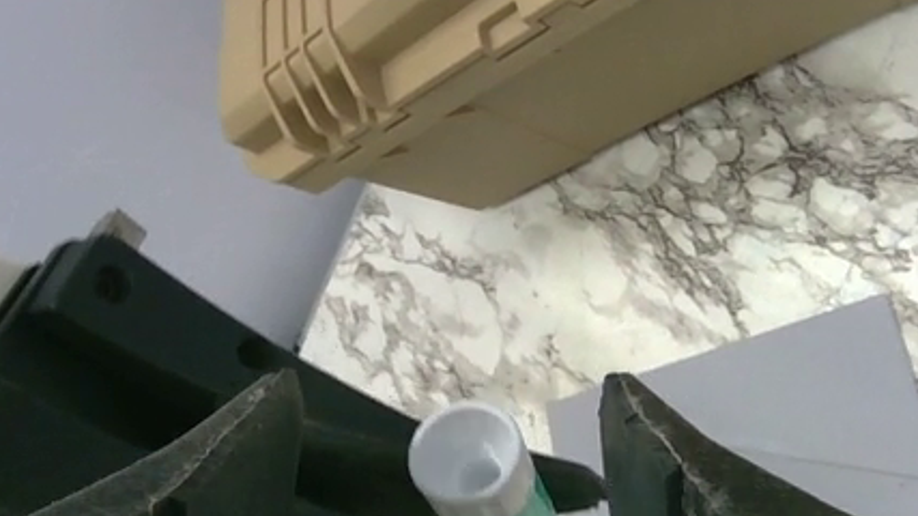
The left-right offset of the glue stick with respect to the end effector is 4 millimetres right.
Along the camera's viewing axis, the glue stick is 143 millimetres out.
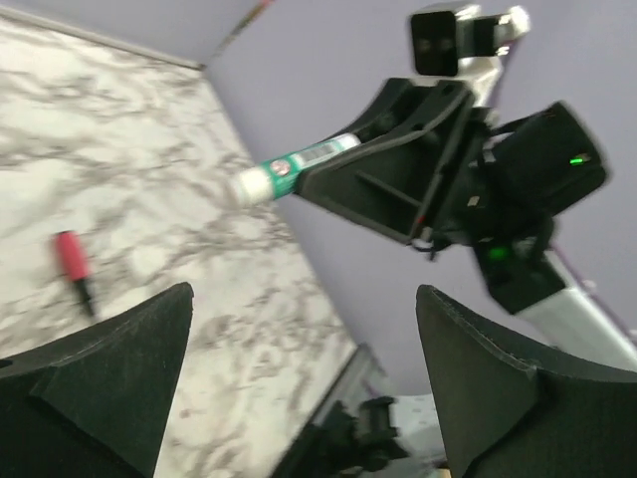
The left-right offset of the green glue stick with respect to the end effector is 18 millimetres left.
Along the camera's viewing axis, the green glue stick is 182 millimetres out.
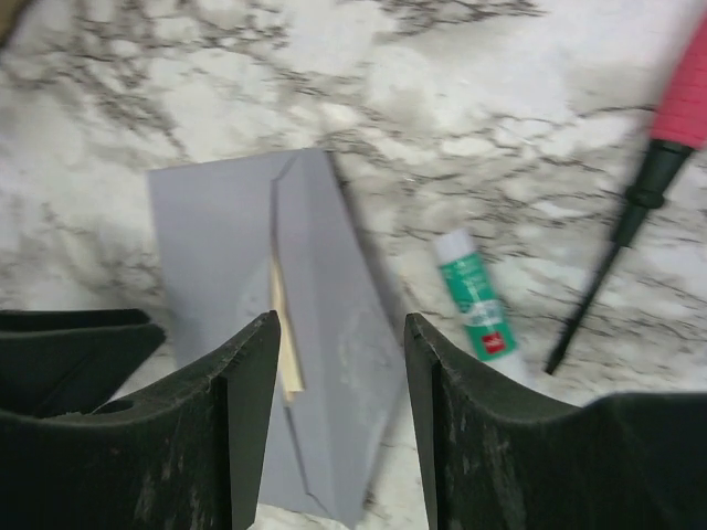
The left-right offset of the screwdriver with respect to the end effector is 123 millimetres right.
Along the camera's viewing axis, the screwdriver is 155 millimetres out.
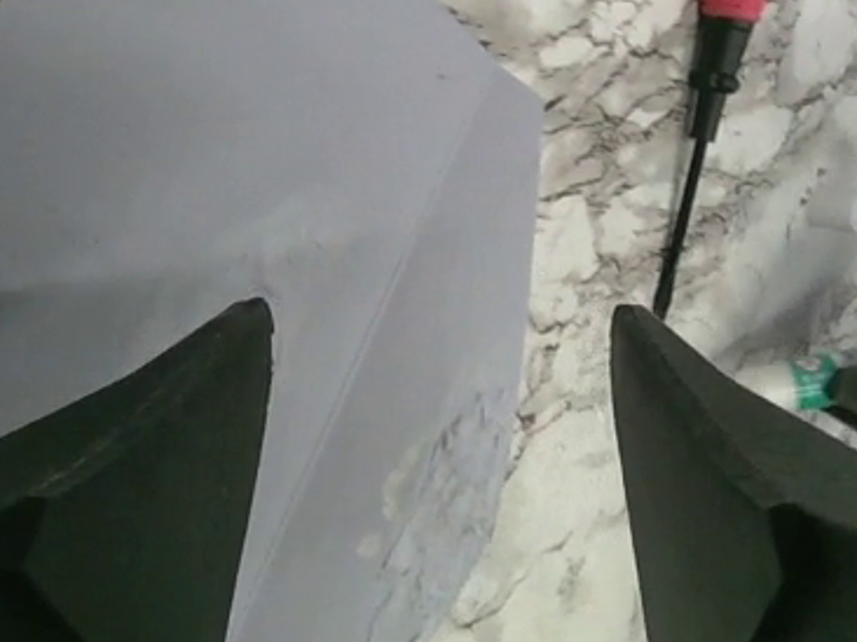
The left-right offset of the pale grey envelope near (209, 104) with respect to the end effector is 47 millimetres left.
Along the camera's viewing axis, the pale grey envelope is 181 millimetres out.
